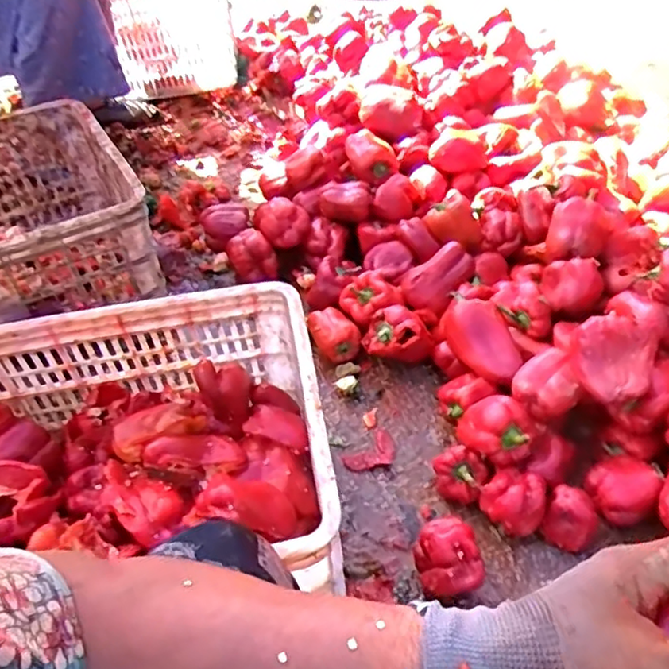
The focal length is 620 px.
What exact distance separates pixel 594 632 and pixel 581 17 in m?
1.235

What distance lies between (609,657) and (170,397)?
0.512 m

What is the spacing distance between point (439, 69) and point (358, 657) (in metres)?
0.895

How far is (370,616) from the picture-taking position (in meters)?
0.265

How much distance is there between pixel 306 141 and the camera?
1007 mm

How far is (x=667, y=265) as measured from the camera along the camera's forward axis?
0.725 metres

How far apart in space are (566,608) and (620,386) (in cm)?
52.4

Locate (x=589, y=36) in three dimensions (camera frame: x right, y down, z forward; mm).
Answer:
(478, -558, 1154)

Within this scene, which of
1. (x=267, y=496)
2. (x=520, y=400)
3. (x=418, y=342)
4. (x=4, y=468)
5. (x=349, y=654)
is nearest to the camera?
(x=349, y=654)

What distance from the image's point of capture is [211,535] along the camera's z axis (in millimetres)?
340

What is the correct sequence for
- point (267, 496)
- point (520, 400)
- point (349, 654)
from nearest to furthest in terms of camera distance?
point (349, 654) < point (267, 496) < point (520, 400)

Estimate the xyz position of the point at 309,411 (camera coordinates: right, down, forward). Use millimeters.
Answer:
(-23, 70, 564)

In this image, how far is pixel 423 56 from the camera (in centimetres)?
93.6

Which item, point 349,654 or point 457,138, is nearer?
point 349,654

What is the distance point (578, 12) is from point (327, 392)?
89.5 cm

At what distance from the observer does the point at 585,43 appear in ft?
3.752

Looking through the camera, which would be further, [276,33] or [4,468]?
[276,33]

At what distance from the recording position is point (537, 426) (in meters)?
0.778

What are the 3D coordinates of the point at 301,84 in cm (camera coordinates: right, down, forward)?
(-5.4, -40.9, 101.0)

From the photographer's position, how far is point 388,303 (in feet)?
2.875

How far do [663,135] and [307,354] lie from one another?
0.758 meters

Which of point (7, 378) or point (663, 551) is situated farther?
point (7, 378)

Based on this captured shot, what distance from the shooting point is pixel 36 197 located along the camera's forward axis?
72.9 centimetres
